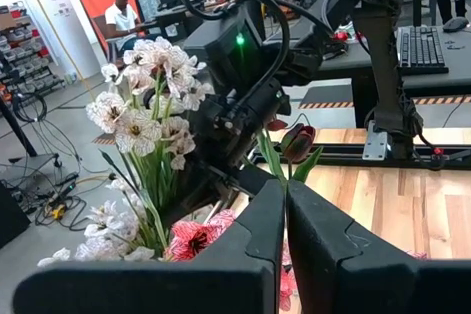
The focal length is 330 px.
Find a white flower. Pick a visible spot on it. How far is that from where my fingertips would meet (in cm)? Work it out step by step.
Where the fingertips would meet: at (284, 193), depth ~ 11.0 cm
White flower: at (137, 135), depth ~ 25.0 cm
Forward = object depth - fingertip depth = 25.0 - 11.0 = 14.0 cm
Right of the fingertips ~ -10.1 cm
Down from the fingertips ~ -2.0 cm
Distance = sqrt(forward**2 + right**2 + down**2) = sqrt(14.0**2 + (-10.1)**2 + (-2.0)**2) = 17.4 cm
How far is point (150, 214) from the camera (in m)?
0.310
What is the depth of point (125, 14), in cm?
452.7
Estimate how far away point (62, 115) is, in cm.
457.5
